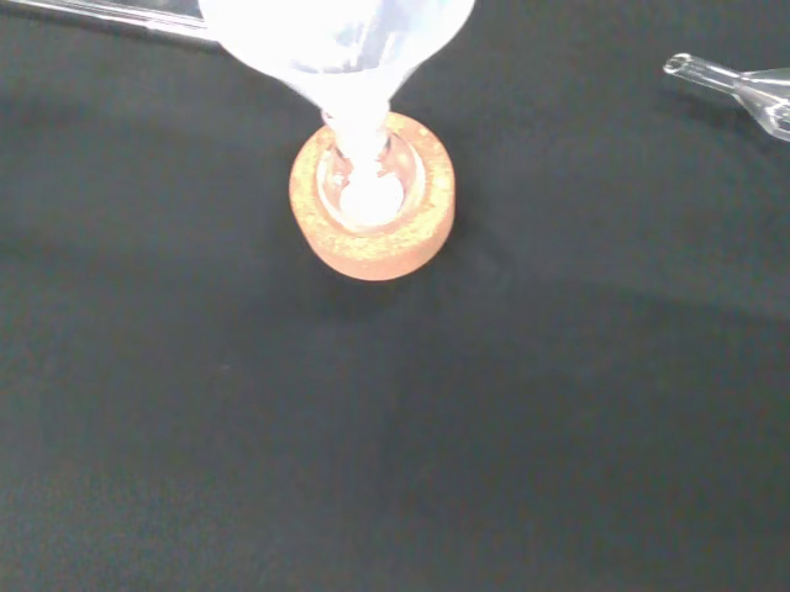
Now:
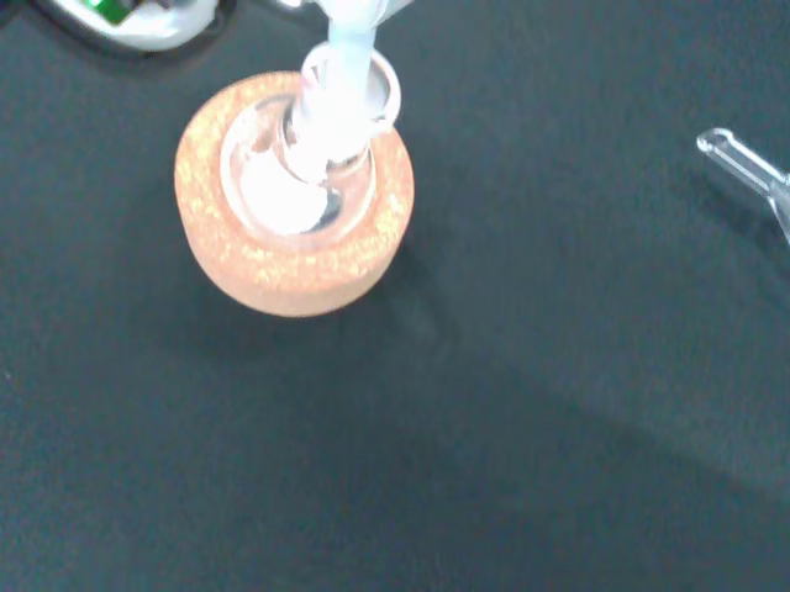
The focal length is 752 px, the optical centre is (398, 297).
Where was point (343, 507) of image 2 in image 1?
[461, 399]
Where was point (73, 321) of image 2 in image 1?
[252, 319]
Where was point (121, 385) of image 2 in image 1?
[293, 353]
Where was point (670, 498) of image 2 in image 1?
[703, 340]
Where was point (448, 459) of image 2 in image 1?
[527, 350]
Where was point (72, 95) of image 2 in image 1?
[209, 172]
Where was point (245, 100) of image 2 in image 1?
[323, 141]
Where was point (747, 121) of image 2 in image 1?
[706, 38]
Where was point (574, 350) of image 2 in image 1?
[604, 251]
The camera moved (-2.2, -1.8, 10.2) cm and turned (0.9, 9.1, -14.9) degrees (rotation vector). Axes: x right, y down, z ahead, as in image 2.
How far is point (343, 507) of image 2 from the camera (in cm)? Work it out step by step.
In image 1: (461, 399)
Lens distortion: small
Corrected for the turn = (461, 399) rotated by (-0.9, -9.1, 14.9) degrees = (313, 409)
Parallax in y = 409 - 507 = -98 px
Pixels from centre = 409 - 297 = 112 px
Depth = (focal length * move down - pixels from centre * move ahead) / parallax = (752 * (-1.8) - 112 * 10.2) / (-98) = (-1353.6 - 1142.4) / (-98) = -2496 / (-98) = 25.5 cm
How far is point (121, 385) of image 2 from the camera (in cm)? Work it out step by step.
In image 1: (293, 353)
Lens distortion: small
Corrected for the turn = (293, 353) rotated by (-0.9, -9.1, 14.9) degrees = (156, 321)
Parallax in y = 321 - 385 = -64 px
Pixels from centre = 321 - 297 = 24 px
Depth = (focal length * move down - pixels from centre * move ahead) / parallax = (752 * (-1.8) - 24 * 10.2) / (-64) = (-1353.6 - 244.8) / (-64) = -1598.4 / (-64) = 25.0 cm
